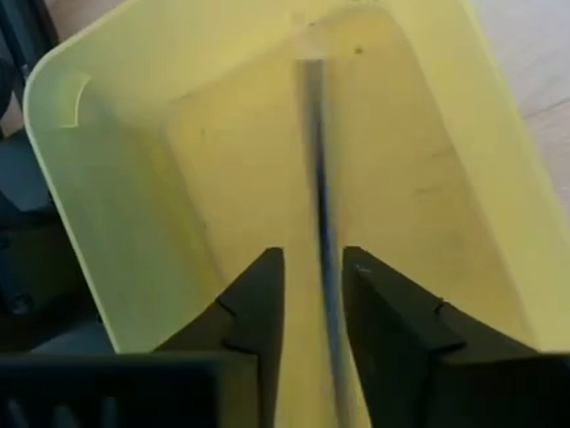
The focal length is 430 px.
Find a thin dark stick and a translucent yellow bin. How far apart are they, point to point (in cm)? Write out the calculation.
Thin dark stick: at (319, 204), depth ≈ 18.0 cm
Translucent yellow bin: at (237, 125), depth ≈ 18.6 cm
Offset in the image plane ≈ 4.9 cm
Depth offset = 18.6 − 18.0 = 0.6 cm
Straight-line distance = √(offset in the image plane² + depth offset²) = √(4.9² + 0.6²) = 4.9 cm
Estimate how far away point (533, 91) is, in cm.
15.3
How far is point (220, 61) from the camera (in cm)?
18.2
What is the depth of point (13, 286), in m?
0.136
